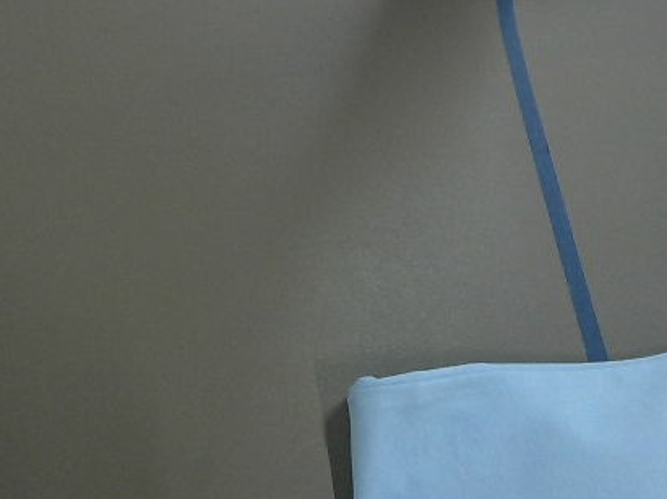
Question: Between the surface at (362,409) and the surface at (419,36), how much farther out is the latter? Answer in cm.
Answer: 11.0

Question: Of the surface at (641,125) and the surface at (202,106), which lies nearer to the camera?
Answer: surface at (202,106)

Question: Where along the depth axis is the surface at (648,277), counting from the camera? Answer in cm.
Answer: 37.0

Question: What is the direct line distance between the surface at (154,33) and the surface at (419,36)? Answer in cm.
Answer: 13.7

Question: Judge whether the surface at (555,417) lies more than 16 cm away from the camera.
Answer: yes

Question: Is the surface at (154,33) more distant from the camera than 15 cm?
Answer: yes

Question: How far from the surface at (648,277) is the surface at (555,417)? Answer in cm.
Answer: 9.4

